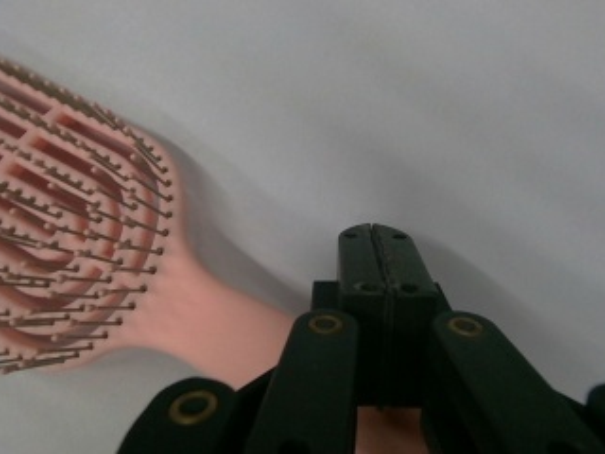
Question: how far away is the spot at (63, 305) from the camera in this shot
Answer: roughly 9.9 cm

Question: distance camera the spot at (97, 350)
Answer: roughly 9.9 cm

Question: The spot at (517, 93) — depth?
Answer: roughly 12.2 cm

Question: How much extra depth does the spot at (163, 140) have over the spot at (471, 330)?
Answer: roughly 6.2 cm

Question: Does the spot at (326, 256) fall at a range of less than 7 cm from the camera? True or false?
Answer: false

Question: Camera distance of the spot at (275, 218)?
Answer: roughly 12.2 cm

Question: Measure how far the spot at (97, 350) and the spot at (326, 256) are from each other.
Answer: roughly 6.2 cm

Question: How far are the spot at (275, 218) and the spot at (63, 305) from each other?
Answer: roughly 5.7 cm

